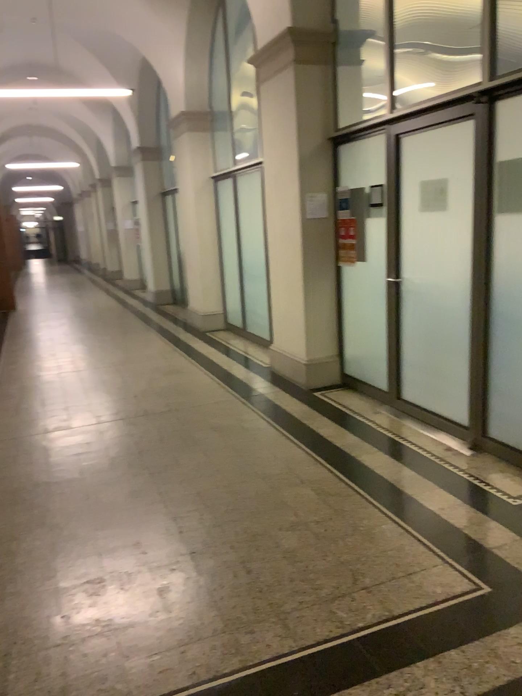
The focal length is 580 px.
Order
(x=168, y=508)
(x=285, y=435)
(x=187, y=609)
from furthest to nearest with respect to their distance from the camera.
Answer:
(x=285, y=435), (x=168, y=508), (x=187, y=609)

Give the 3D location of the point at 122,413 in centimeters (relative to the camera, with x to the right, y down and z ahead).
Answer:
(-114, 60, 479)

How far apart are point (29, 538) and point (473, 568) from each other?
213cm

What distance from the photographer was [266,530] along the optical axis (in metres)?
2.90

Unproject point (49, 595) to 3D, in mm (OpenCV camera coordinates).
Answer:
(-901, 1089, 2475)

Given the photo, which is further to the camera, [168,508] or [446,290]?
[446,290]

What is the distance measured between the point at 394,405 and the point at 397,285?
934 millimetres

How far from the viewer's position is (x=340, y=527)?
289cm

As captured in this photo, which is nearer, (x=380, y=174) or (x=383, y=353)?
(x=380, y=174)

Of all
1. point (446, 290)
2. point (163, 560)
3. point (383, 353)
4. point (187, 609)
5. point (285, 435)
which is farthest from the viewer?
point (383, 353)

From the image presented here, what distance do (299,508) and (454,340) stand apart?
1501mm

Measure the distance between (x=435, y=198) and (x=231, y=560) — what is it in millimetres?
2548

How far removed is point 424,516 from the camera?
2.93 metres

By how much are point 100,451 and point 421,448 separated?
2.17 metres

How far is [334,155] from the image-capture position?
4.87 m

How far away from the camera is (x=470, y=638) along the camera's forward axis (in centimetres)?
210

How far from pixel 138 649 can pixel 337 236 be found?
3.59 meters

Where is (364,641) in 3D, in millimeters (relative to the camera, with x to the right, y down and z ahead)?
(379, 1094, 2105)

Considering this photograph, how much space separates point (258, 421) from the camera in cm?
447

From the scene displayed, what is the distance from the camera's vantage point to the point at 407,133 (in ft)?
12.8

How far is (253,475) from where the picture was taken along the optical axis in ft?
11.6

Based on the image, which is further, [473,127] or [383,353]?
[383,353]

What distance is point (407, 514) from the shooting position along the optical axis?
2.97m
